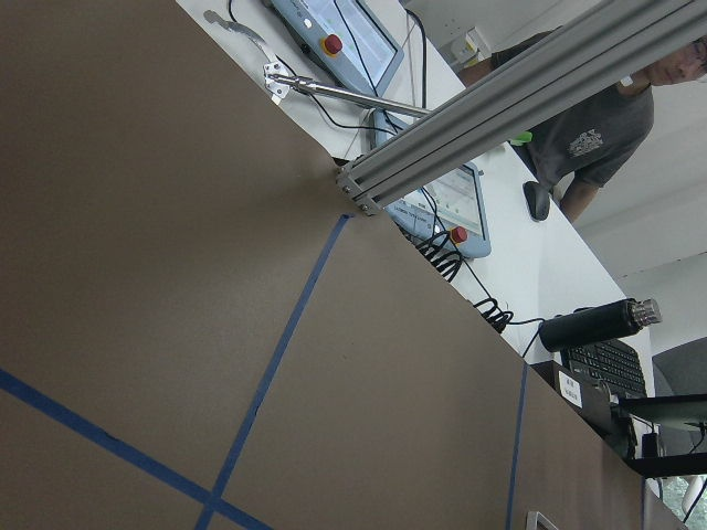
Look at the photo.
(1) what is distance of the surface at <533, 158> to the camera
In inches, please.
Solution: 61.3
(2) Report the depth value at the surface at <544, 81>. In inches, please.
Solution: 18.2
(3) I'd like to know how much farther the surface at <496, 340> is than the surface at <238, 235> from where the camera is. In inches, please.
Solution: 10.7
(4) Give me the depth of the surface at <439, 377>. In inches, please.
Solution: 25.6
